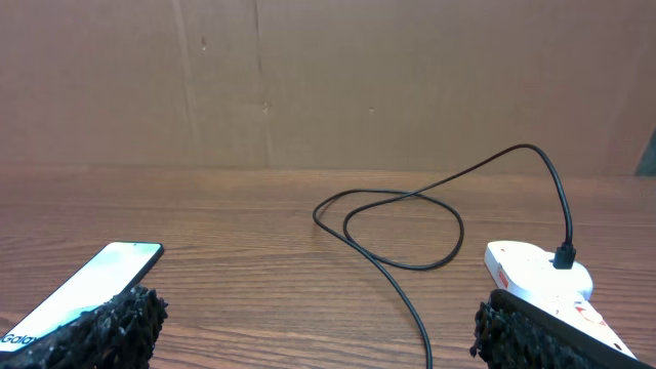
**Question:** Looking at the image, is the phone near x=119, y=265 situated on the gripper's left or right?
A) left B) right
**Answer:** A

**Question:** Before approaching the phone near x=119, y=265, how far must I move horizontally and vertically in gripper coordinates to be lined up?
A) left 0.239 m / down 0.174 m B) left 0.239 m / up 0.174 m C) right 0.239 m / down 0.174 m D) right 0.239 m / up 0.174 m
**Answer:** A

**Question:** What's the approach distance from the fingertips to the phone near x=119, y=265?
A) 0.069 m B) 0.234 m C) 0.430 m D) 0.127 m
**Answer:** B

